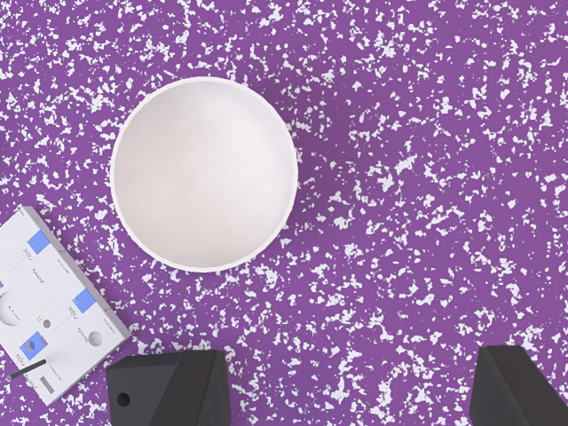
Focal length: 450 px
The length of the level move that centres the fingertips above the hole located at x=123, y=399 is 19.7 cm.
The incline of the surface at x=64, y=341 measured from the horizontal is 0°.
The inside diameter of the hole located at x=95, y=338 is 1.2 cm.
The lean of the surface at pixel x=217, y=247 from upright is 39°.
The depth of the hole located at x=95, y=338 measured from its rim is 0.4 cm.
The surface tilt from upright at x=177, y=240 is 33°.
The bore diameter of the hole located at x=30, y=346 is 0.8 cm.
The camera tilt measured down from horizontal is 79°.
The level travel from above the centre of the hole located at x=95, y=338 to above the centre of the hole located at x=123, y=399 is 5.1 cm.
